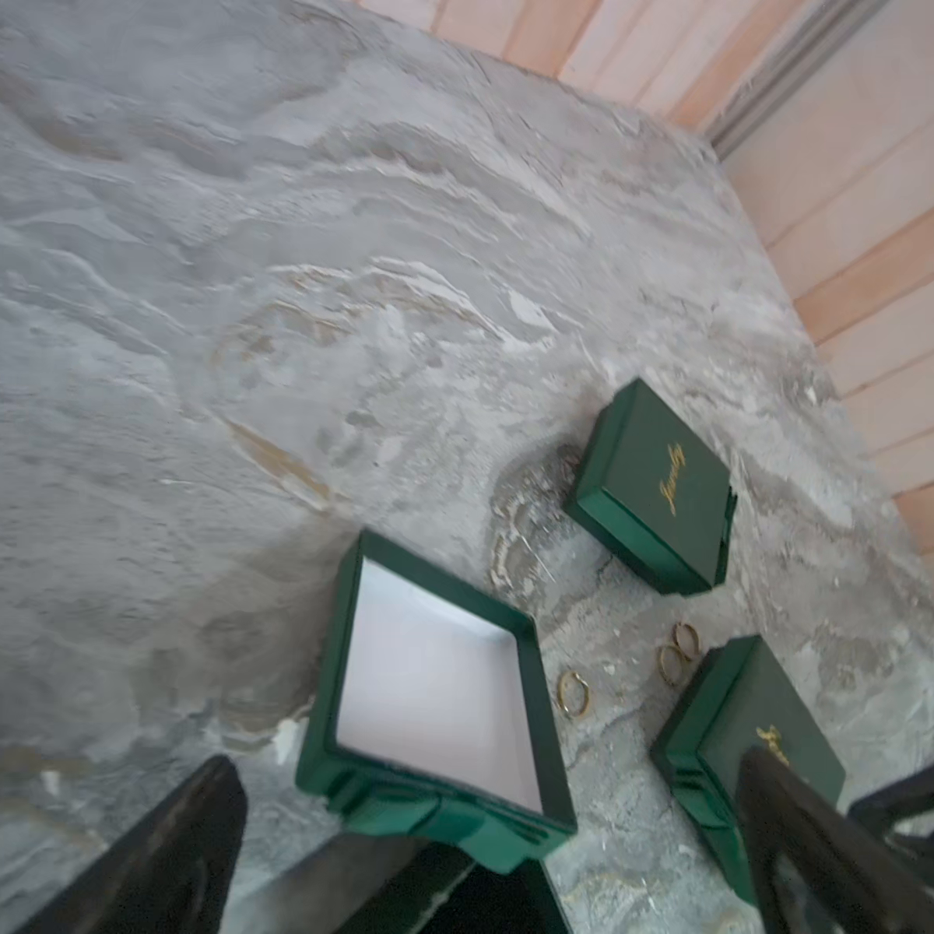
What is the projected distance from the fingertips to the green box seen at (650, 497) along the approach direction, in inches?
Still 6.8 inches.
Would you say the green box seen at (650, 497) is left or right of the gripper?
right
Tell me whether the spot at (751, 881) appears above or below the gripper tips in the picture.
In the picture, the spot at (751, 881) is below the gripper tips.
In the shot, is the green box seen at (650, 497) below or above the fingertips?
The green box seen at (650, 497) appears above the fingertips in the shot.
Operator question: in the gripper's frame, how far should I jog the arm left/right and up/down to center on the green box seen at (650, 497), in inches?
It's 3.3 inches right and 1.6 inches down.
